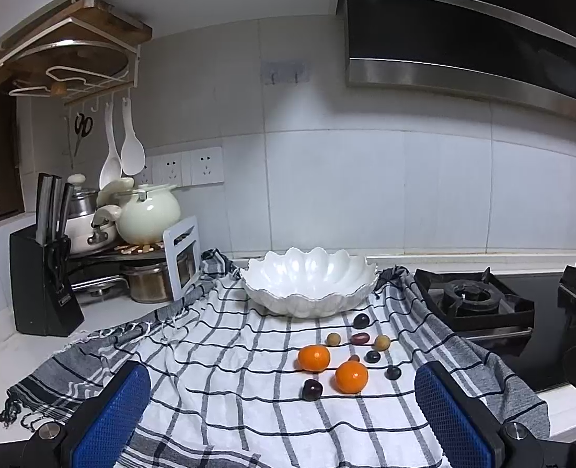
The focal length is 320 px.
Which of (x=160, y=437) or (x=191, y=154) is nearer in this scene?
(x=160, y=437)

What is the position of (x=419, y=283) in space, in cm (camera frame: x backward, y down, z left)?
(-59.9, 9.4, -26.3)

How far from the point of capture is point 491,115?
691 mm

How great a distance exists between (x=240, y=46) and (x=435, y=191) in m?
0.610

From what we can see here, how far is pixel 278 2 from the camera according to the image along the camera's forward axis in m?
0.583

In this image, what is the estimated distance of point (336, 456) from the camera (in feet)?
0.911

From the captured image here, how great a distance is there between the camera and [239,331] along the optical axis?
1.825 ft

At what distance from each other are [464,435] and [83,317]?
0.749 metres

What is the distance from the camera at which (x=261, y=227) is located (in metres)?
0.815

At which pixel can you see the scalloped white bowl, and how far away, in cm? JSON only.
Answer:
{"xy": [309, 278], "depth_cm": 75.1}

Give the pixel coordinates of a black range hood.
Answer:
[489,9]

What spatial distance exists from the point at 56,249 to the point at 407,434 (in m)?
0.647

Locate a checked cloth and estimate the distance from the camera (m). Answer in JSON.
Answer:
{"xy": [233, 418], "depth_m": 0.338}

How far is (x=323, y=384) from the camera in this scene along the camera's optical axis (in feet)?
1.326

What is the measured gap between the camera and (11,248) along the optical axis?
0.482 metres

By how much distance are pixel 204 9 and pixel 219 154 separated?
0.368 meters

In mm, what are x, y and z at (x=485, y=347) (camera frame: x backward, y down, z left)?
(-434, 177, -330)

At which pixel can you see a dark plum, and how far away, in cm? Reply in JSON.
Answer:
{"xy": [313, 389], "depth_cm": 37.0}

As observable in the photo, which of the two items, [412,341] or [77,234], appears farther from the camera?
[77,234]

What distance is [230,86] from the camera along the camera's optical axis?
73.1 cm

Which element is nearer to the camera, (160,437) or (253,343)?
(160,437)
